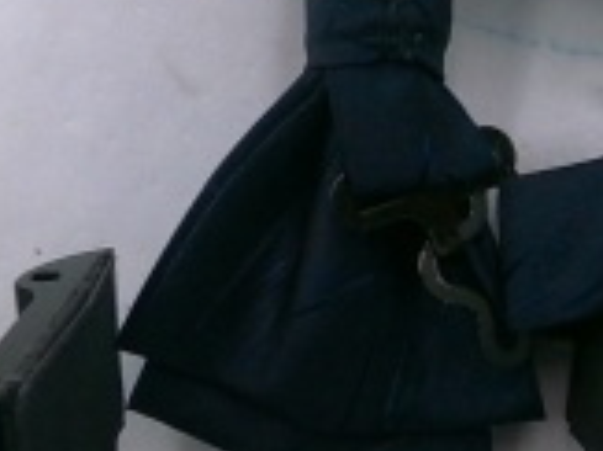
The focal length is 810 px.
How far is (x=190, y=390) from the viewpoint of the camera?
98mm

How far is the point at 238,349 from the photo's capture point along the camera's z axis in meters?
0.104

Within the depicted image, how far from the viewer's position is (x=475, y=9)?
109mm

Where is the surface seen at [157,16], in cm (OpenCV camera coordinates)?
(-2.1, -2.9, 11.5)

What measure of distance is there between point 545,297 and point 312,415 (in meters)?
0.035

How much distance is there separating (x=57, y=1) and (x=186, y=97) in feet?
0.078

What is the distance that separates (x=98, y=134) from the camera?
0.117m

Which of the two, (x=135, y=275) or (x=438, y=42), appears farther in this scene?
(x=135, y=275)

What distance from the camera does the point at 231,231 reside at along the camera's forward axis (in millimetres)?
102

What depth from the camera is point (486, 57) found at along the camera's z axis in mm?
109

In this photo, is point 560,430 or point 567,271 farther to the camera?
point 560,430

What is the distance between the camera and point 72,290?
8.6cm

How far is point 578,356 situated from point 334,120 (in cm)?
3.9

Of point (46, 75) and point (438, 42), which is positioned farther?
point (46, 75)

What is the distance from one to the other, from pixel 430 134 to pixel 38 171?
6.4cm

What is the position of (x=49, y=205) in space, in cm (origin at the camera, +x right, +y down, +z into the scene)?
(-3.7, -0.3, 11.8)

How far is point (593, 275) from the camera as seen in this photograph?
0.268ft

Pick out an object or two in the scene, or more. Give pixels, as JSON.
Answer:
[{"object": "navy bow tie", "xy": [319, 327]}]
